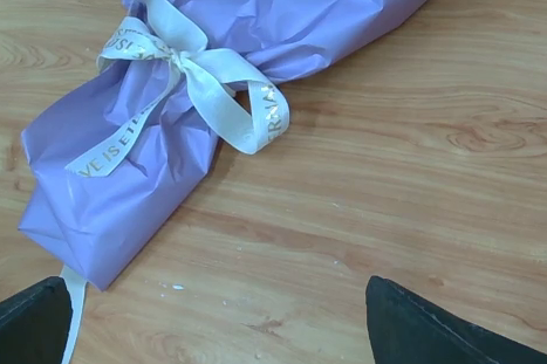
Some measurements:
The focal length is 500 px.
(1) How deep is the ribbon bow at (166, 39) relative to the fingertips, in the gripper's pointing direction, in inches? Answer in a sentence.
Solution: In the gripper's forward direction, the gap from the tips to the ribbon bow at (166, 39) measures 9.7in.
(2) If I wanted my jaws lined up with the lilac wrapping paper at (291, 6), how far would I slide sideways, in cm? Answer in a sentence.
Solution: With respect to the gripper tips, the lateral displacement of the lilac wrapping paper at (291, 6) is 5.3cm to the right.
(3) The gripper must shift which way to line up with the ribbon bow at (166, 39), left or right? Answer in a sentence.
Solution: The lateral correction needed for the ribbon bow at (166, 39) is to the left.
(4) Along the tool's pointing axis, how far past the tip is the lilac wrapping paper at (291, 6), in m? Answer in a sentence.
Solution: In the pointing direction, the distance still to close between the jaws and the lilac wrapping paper at (291, 6) is 0.245m.
